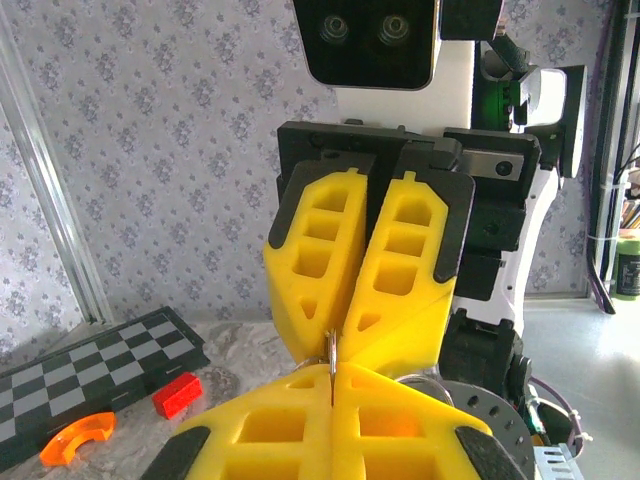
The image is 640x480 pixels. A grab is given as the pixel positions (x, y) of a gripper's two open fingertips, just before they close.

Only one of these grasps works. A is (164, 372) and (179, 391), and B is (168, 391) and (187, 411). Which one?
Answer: B

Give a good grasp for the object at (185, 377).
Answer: [[148, 408], [209, 388]]

